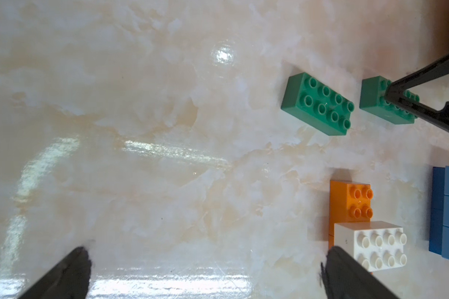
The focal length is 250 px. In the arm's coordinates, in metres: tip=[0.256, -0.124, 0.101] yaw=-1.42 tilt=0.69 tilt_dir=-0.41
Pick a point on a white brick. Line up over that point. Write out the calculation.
White brick: at (373, 245)
Going straight down, the gripper lands at: (159, 206)
Offset right in the picture ≈ 0.169 m
Offset up in the picture ≈ -0.039 m
Picture right, in the arm's axes = (cos(yaw), sin(yaw)) = (cos(-1.42), sin(-1.42)) = (0.150, -0.989)
Picture up, in the arm's axes = (-sin(yaw), cos(yaw)) = (0.989, 0.150)
Move = offset right × picture right + offset up × picture up = 0.169 × (0.150, -0.989) + (-0.039) × (0.989, 0.150) = (-0.013, -0.173) m
New position = tip + move = (0.256, -0.124) + (-0.013, -0.173) = (0.243, -0.297) m
Length of the move = √((-0.013)² + (-0.173)²) = 0.173 m
Lined up before the move (within 0.02 m)? 0.173 ≥ 0.02, so no
